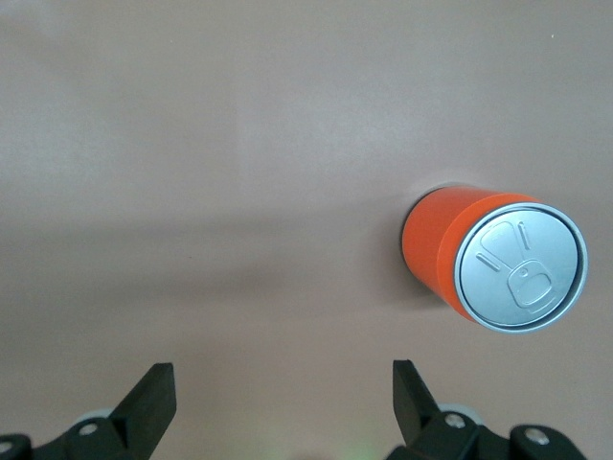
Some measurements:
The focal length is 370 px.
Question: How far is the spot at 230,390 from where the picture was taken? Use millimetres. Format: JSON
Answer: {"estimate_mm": 685}

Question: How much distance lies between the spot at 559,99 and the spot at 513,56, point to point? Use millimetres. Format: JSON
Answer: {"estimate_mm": 107}

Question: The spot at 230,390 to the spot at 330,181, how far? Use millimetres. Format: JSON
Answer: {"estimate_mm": 425}

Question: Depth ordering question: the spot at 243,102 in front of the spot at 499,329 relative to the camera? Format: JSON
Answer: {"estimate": false}

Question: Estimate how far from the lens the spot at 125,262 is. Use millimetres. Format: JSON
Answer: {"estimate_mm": 636}

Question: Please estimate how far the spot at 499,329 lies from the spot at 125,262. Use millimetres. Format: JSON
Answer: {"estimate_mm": 584}

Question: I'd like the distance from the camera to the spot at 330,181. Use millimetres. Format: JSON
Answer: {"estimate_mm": 622}

